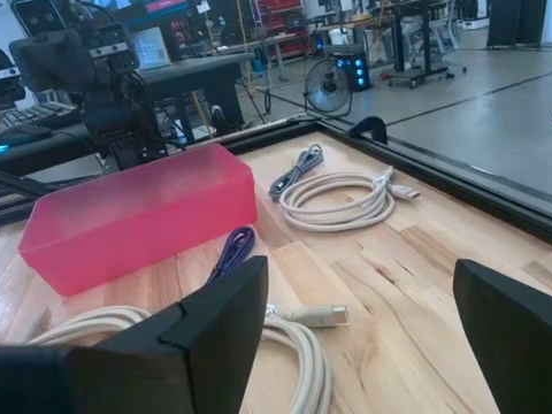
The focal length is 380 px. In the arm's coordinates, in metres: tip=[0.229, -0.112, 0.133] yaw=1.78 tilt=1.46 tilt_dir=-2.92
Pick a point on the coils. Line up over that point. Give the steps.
Coils: pixel (312, 361)
Where the gripper would land: below the picture
Gap right in the picture: about -0.044 m
Gap up in the picture: about 0.096 m
Picture right, in the arm's axes = (cos(yaw), sin(yaw)) = (cos(1.78), sin(1.78)) = (-0.208, 0.978)
Picture up, in the arm's axes = (-sin(yaw), cos(yaw)) = (-0.978, -0.208)
Move = gap right * picture right + gap up * picture up = -0.044 * (-0.208, 0.978) + 0.096 * (-0.978, -0.208) = (-0.085, -0.063) m
New position = tip + move = (0.229, -0.112) + (-0.085, -0.063) = (0.144, -0.175) m
Distance to move = sqrt((-0.085)^2 + (-0.063)^2) = 0.106 m
Lined up before the move (within 0.02 m)? 0.106 >= 0.02, so no
